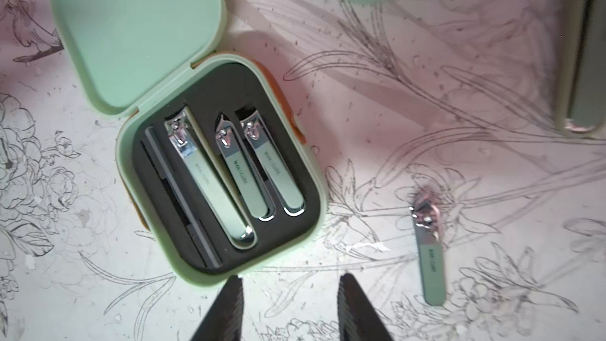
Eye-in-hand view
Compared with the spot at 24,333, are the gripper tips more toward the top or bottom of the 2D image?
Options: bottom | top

top

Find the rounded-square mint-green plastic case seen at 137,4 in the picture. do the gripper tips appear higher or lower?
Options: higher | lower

lower

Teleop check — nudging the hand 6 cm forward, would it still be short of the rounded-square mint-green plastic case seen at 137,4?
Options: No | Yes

Yes

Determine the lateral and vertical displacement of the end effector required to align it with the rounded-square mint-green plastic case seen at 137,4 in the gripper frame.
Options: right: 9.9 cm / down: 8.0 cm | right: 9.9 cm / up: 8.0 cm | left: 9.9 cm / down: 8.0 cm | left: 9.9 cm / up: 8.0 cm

left: 9.9 cm / up: 8.0 cm

